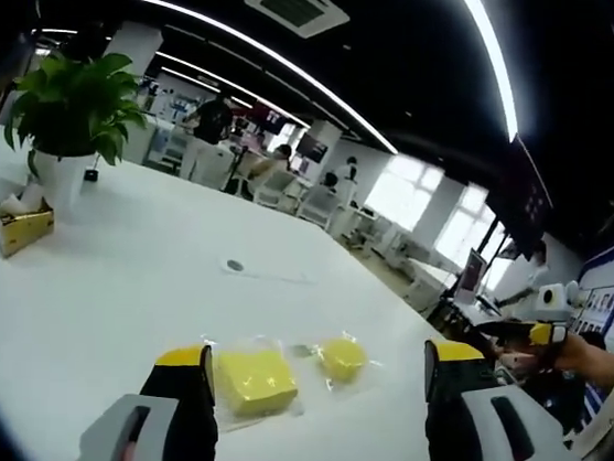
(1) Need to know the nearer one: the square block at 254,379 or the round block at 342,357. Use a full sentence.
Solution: Of the square block at 254,379 and the round block at 342,357, the lower depth value goes to the square block.
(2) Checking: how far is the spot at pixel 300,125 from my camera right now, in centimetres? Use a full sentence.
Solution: The spot at pixel 300,125 has a depth from the camera of 657.9 cm.
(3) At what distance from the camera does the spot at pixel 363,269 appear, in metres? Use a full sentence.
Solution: The spot at pixel 363,269 has a depth from the camera of 1.011 m.
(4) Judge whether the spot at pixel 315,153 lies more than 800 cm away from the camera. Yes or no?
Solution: No.
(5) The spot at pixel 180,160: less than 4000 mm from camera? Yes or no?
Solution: Yes.
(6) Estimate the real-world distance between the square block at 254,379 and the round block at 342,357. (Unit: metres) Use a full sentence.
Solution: The vector from the square block at 254,379 to the round block at 342,357 has a length of 0.168 m.
